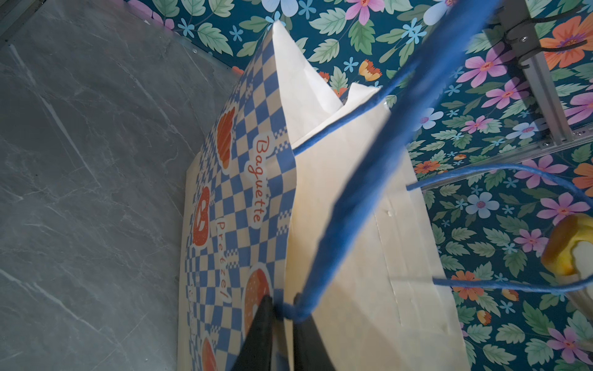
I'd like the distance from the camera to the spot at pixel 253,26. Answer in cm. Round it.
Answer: 42
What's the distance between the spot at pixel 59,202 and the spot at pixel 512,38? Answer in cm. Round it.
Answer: 74
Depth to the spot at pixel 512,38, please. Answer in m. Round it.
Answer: 0.37
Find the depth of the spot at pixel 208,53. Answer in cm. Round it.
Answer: 47
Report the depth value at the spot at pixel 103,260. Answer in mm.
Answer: 263
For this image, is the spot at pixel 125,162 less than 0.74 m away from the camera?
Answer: yes
